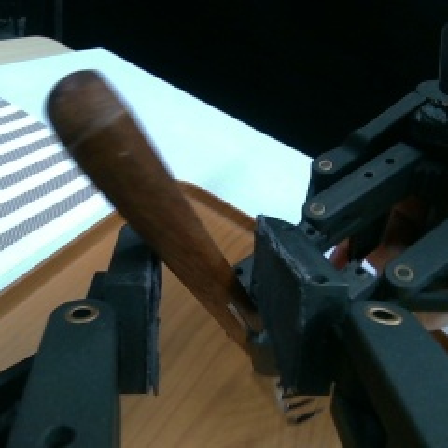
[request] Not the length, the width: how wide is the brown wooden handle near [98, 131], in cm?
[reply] roughly 1 centimeter
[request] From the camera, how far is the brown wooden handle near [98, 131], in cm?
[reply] roughly 6 centimeters
